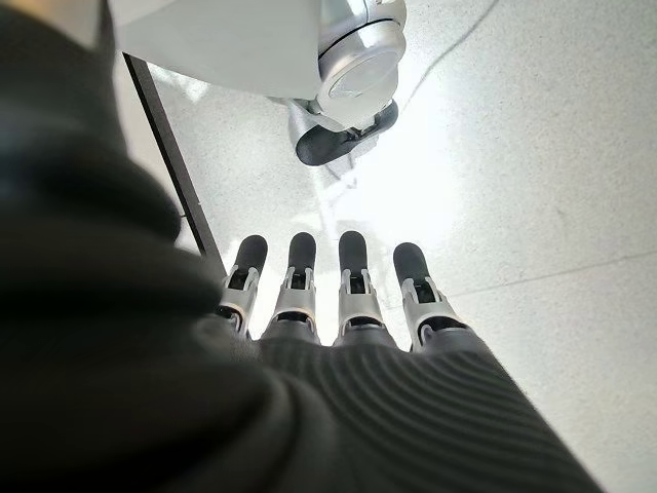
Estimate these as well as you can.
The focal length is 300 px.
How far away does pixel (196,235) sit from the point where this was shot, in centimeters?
56.9
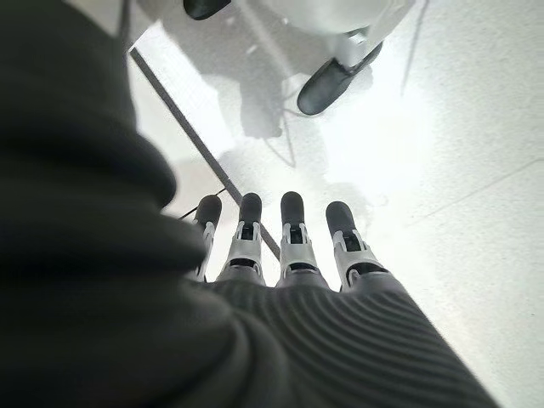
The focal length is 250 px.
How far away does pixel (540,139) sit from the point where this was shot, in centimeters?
45.7
